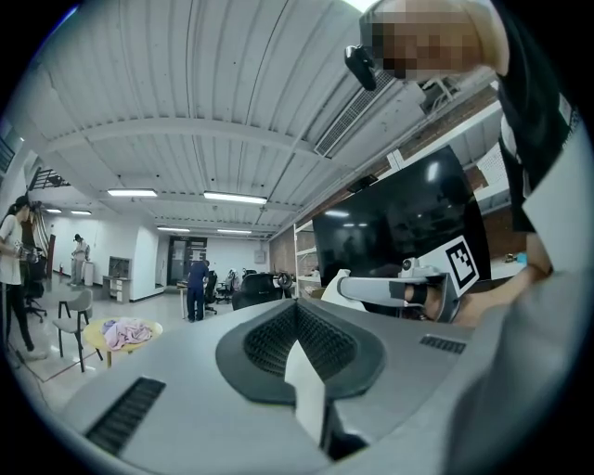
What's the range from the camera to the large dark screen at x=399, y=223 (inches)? 28.5 in.
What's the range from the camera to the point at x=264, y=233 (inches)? 204.7 in.
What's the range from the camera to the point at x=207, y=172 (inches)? 88.9 in.
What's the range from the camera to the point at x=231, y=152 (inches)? 75.6 in.
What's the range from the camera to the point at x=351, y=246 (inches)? 40.4 in.
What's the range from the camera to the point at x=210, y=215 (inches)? 168.1 in.
